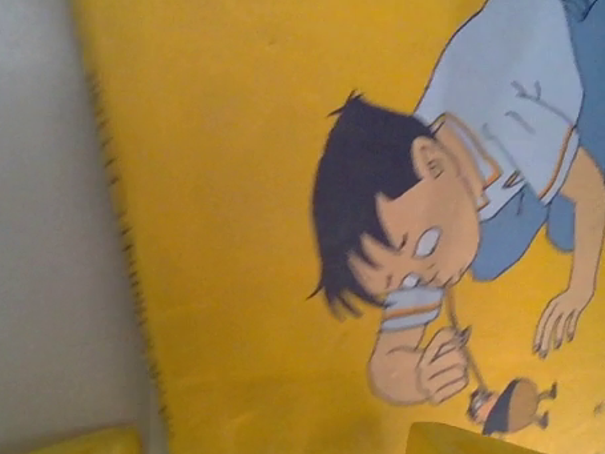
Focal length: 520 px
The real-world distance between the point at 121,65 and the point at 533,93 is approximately 3.3 inches.
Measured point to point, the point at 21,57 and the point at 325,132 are 1.9 inches apart.
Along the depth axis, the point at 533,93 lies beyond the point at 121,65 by 1.5 inches.
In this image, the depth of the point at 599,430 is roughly 5.5 inches.
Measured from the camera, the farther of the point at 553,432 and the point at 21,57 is the point at 553,432.
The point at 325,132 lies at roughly 3.6 inches from the camera.
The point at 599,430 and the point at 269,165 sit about 4.6 inches from each other.
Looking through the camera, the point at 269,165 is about 3.5 inches away.
